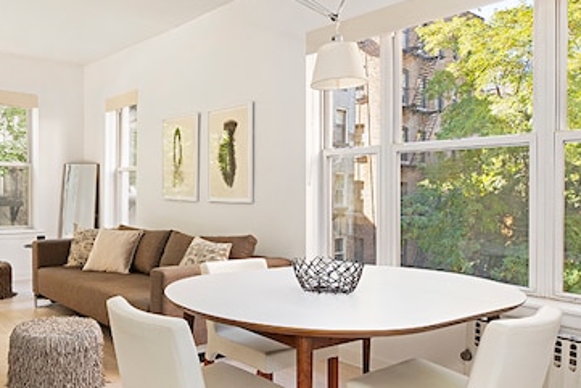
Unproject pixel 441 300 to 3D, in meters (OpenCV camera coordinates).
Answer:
(0.51, 0.37, 1.95)

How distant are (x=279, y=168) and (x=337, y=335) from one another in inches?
101

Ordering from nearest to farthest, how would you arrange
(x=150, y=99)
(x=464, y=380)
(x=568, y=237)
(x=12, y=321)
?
(x=464, y=380), (x=568, y=237), (x=12, y=321), (x=150, y=99)

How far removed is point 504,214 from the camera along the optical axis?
9.80 ft

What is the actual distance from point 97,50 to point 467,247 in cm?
448

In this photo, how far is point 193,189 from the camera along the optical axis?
4.72 metres

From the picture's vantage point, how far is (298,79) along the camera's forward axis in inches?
150

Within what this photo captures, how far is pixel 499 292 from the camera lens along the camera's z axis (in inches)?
84.7

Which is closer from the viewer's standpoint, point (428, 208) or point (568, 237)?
point (568, 237)

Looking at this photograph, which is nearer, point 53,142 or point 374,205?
point 374,205

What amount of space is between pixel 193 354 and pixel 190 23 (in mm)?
4012

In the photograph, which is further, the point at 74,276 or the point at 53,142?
the point at 53,142

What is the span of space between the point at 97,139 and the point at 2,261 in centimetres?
183

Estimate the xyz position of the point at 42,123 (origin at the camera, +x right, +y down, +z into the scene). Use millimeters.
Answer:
(-2985, -861, 6118)

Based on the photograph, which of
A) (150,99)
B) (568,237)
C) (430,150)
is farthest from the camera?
(150,99)

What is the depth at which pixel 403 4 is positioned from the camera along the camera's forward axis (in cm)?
326

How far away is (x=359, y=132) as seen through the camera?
3.67 meters

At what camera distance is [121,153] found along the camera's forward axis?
6059mm

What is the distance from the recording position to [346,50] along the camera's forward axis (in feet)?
8.02

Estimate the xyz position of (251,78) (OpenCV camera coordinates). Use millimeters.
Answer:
(-314, -893, 4180)

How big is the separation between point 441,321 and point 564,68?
1.71 meters

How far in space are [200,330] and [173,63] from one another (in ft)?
8.86

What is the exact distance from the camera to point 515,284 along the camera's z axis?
2.92 m
